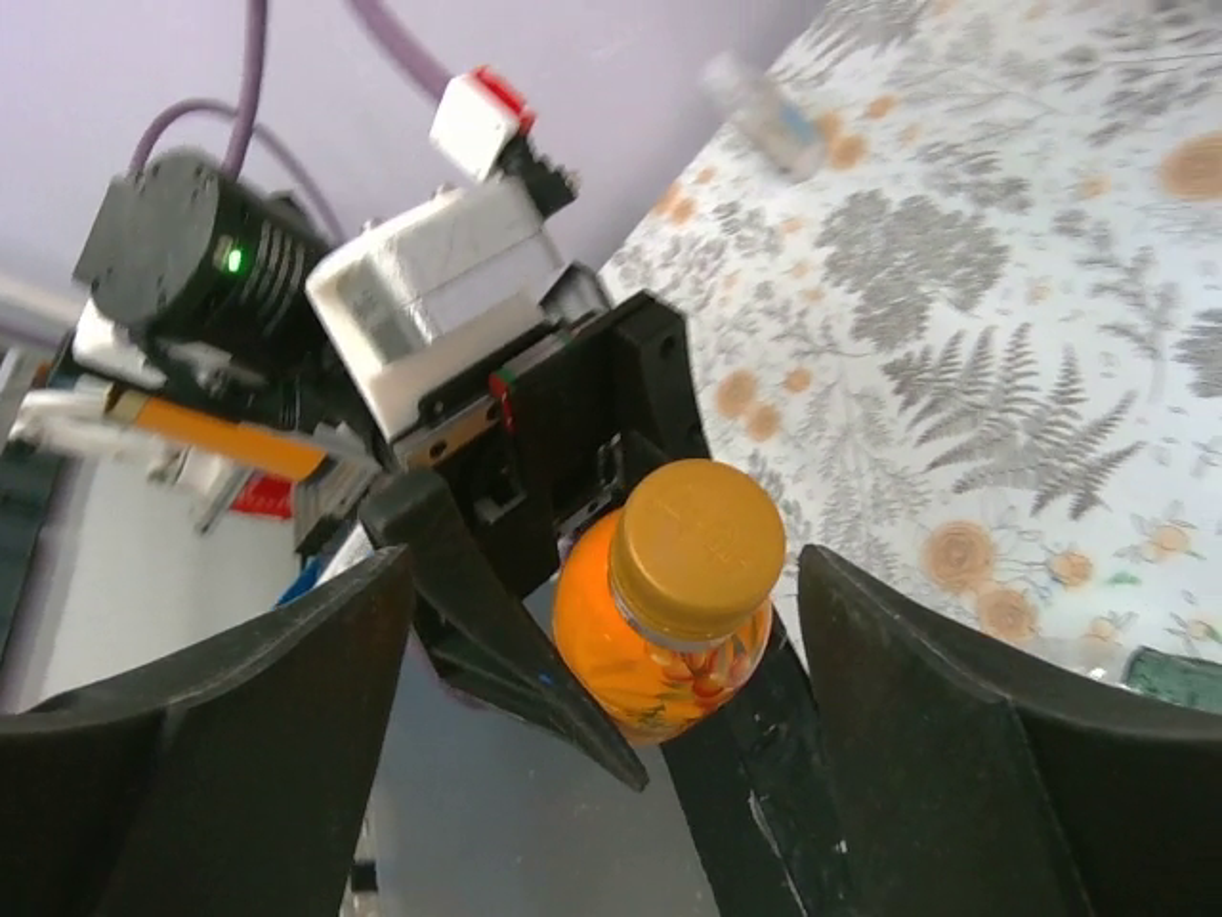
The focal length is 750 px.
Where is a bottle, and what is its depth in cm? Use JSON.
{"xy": [663, 606], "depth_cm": 17.2}
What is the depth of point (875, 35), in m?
0.588
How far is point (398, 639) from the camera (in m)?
0.136
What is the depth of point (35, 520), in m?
2.275
